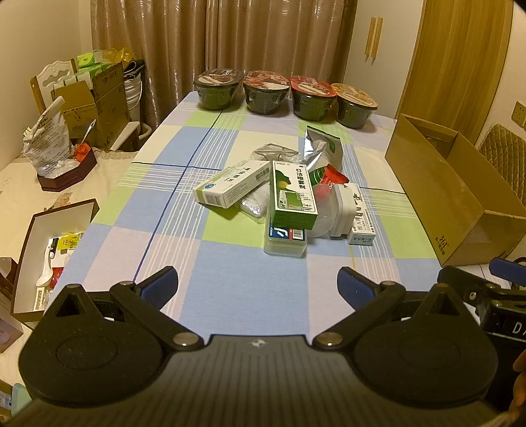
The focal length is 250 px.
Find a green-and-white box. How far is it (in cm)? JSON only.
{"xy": [238, 180], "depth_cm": 37.3}
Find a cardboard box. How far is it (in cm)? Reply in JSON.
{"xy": [463, 208], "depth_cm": 27.9}
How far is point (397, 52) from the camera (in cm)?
71.0
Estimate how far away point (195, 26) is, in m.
1.16
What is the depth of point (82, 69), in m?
0.94
